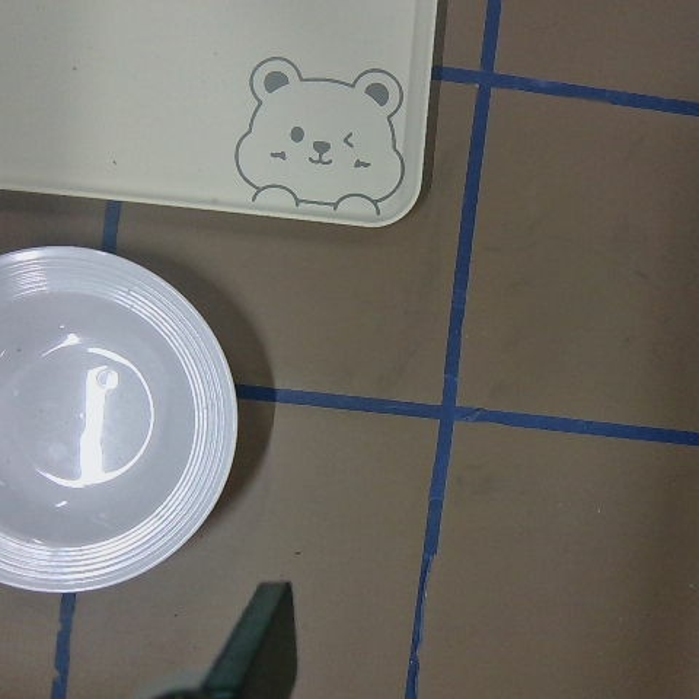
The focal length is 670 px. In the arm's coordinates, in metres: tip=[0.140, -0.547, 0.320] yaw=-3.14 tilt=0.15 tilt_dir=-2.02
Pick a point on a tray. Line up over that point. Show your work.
Tray: at (270, 108)
Where the gripper would land: (436, 448)
Error right in the picture ≈ -0.114 m
Error up in the picture ≈ 0.241 m
Picture right, in the arm's axes = (cos(yaw), sin(yaw)) = (cos(-3.14), sin(-3.14)) = (-1.000, -0.002)
Picture up, in the arm's axes = (-sin(yaw), cos(yaw)) = (0.002, -1.000)
Move = error right × picture right + error up × picture up = -0.114 × (-1.000, -0.002) + 0.241 × (0.002, -1.000) = (0.114, -0.241) m
Target = tip + move = (0.140, -0.547) + (0.114, -0.241) = (0.254, -0.788) m
Distance to move = √(0.114² + (-0.241)²) = 0.267 m
Lined up before moving (within 0.02 m)? 0.267 ≥ 0.02, so no
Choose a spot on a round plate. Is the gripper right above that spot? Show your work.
Round plate: at (108, 392)
Where the gripper would land: (436, 448)
Error right in the picture ≈ -0.225 m
Error up in the picture ≈ 0.044 m
Picture right, in the arm's axes = (cos(yaw), sin(yaw)) = (cos(-3.14), sin(-3.14)) = (-1.000, -0.002)
Picture up, in the arm's axes = (-sin(yaw), cos(yaw)) = (0.002, -1.000)
Move = error right × picture right + error up × picture up = -0.225 × (-1.000, -0.002) + 0.044 × (0.002, -1.000) = (0.225, -0.044) m
Target = tip + move = (0.140, -0.547) + (0.225, -0.044) = (0.365, -0.591) m
Distance to move = √(0.225² + (-0.044)²) = 0.229 m
Lined up (within 0.02 m)? 0.229 ≥ 0.02, so no
